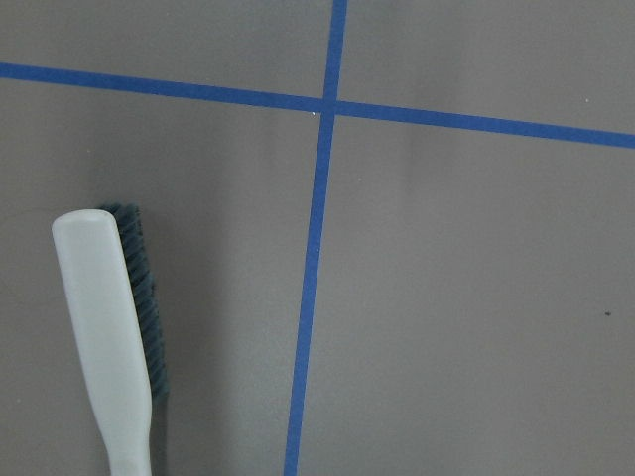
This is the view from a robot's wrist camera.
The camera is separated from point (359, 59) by 12.6 inches.
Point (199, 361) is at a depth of 13.3 inches.
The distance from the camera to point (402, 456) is 13.9 inches.
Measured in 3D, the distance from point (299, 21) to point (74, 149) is 7.0 inches.
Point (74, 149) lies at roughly 12.5 inches from the camera.
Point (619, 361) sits 14.0 inches from the camera.
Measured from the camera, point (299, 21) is 12.5 inches away.
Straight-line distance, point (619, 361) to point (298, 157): 11.5 inches.
